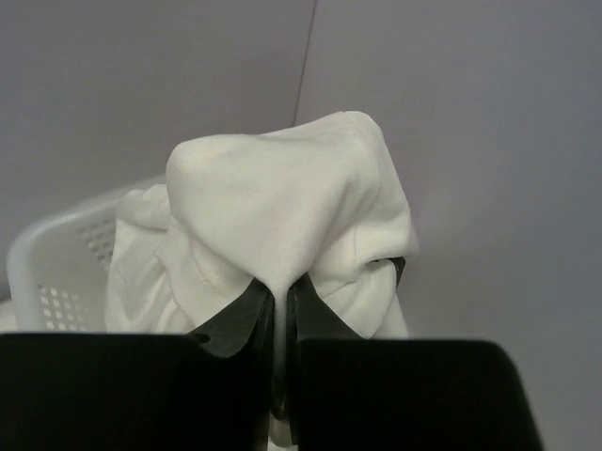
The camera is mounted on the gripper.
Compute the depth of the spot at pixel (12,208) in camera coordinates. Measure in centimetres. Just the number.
27.8
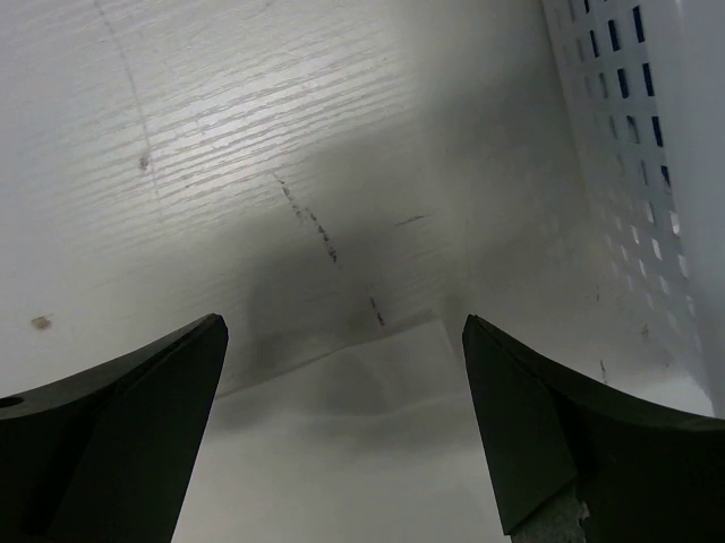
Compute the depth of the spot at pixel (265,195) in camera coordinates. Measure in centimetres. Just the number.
15.8
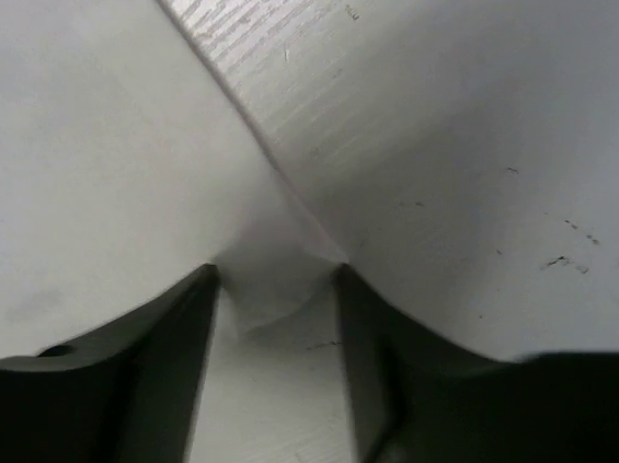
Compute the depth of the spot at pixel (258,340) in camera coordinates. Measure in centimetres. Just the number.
16.2
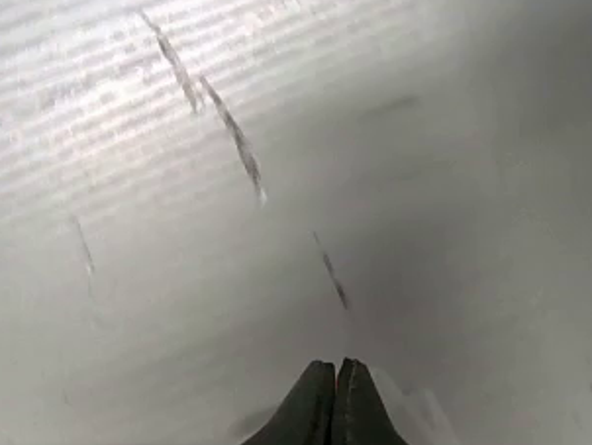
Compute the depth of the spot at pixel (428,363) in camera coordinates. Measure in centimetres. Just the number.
16.4
